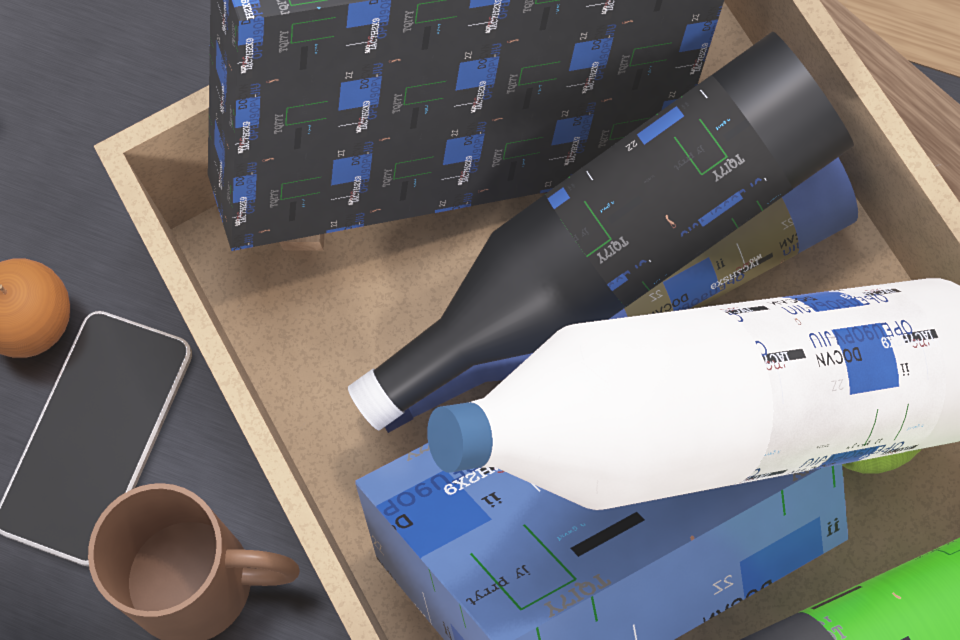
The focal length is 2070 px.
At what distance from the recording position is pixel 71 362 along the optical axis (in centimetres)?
126.4

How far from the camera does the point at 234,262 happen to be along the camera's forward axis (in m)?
1.280

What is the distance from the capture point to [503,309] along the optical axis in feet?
3.632

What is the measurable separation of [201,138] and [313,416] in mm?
178

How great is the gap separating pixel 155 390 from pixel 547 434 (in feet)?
1.288

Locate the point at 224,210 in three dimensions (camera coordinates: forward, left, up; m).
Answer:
(1.185, 0.146, 0.063)

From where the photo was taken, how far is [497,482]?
1.103 metres

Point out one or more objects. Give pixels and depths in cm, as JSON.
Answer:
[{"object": "bottle", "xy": [719, 395], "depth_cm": 96.1}]

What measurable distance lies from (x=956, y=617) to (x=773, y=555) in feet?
0.321

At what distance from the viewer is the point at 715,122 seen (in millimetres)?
1087

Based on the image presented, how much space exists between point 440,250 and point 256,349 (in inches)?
5.02

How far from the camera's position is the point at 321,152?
44.82 inches

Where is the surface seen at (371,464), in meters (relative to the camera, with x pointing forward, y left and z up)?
(1.229, 0.064, -0.086)

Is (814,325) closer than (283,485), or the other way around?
(814,325)

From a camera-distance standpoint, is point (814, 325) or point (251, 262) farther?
point (251, 262)

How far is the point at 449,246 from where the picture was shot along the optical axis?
127.0 cm

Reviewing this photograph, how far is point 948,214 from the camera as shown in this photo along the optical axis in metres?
1.122

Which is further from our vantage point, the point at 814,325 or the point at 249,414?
the point at 249,414
